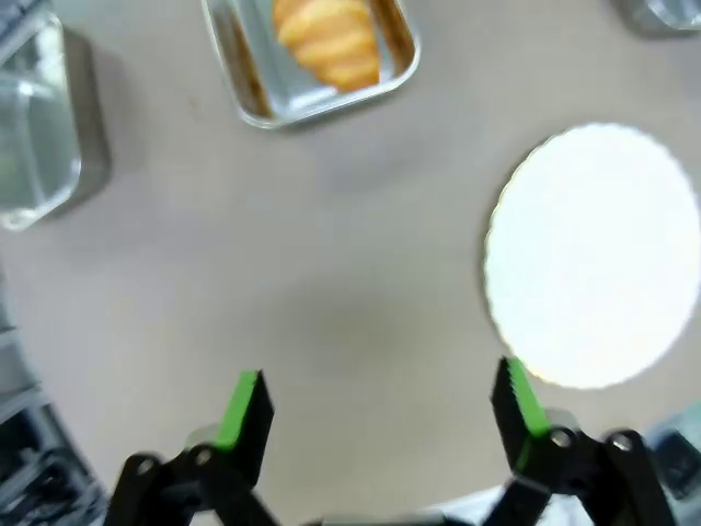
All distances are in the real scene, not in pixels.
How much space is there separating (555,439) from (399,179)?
24.2cm

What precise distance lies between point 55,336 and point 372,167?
0.381 m

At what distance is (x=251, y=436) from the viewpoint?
4.50 inches

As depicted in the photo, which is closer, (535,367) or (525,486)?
(525,486)

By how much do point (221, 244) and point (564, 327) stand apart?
0.972 ft

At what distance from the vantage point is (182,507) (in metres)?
0.091

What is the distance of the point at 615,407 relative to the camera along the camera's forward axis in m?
0.318

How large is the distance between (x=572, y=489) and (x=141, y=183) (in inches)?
14.25

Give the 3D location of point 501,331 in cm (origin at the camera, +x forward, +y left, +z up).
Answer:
(31.0, -12.5, -5.2)

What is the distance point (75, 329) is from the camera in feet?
1.134

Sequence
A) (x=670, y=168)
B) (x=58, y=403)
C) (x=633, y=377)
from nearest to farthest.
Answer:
(x=670, y=168)
(x=633, y=377)
(x=58, y=403)

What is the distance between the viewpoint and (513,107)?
28.2cm

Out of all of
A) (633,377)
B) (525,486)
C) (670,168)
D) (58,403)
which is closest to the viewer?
(525,486)

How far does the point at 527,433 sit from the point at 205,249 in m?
0.289

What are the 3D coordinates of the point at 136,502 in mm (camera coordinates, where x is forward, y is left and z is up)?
(76, 53, -58)

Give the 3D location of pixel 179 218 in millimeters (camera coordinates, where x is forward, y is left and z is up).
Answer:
(317, 147, 43)

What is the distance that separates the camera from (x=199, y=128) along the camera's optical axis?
0.990 feet

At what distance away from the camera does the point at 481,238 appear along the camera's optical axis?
30.2cm

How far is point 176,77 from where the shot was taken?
0.295 metres

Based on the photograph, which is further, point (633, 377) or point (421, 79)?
point (633, 377)

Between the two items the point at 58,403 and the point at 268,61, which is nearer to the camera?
the point at 268,61

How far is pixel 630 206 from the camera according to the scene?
0.279 meters

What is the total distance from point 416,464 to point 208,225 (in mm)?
285
